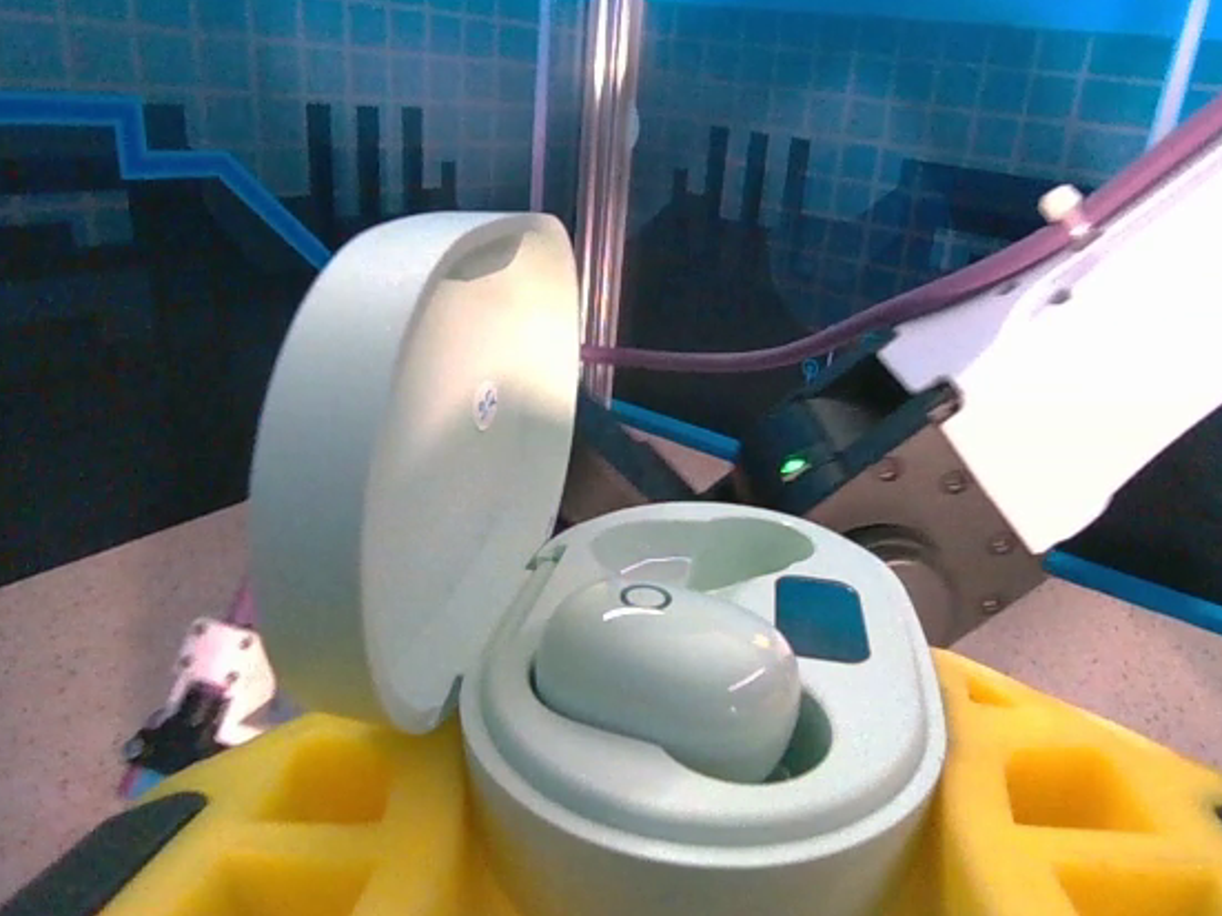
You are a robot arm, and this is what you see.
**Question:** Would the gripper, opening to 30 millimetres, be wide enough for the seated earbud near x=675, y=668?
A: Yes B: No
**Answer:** A

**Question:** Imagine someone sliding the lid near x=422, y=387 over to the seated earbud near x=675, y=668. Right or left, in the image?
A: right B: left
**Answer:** A

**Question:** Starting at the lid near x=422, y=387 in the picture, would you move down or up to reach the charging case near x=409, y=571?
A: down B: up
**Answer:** A

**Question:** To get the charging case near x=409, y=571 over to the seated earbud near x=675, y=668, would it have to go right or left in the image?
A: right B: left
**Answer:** A

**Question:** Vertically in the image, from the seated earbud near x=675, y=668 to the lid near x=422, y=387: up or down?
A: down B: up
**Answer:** B

